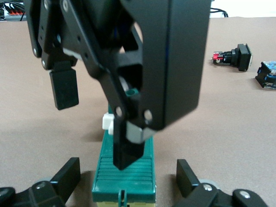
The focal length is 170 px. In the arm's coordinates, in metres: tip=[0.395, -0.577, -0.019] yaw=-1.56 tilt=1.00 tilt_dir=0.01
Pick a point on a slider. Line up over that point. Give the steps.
Slider: pixel (108, 122)
Where the gripper would land: (128, 168)
Offset right in the image ~ -0.013 m
Offset up in the image ~ 0.002 m
Image right, in the arm's axes = (cos(yaw), sin(yaw)) = (cos(-1.56), sin(-1.56)) = (0.011, -1.000)
Image up, in the arm's axes = (-sin(yaw), cos(yaw)) = (1.000, 0.011)
Move = offset right * image right + offset up * image up = -0.013 * (0.011, -1.000) + 0.002 * (1.000, 0.011) = (0.002, 0.013) m
Goal = tip + move = (0.395, -0.577) + (0.002, 0.013) = (0.397, -0.564) m
Length of the move = sqrt(0.002**2 + 0.013**2) = 0.013 m
Lined up already (within 0.02 m)? 0.013 < 0.02, so yes
